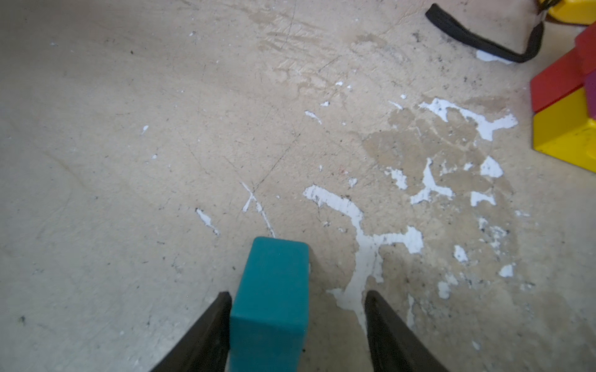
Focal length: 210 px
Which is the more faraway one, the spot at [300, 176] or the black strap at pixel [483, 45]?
The black strap at pixel [483, 45] is more distant.
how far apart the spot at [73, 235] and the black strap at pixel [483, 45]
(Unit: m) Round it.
Best guess: 0.30 m.
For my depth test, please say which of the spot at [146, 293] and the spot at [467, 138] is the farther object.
The spot at [467, 138] is deeper.
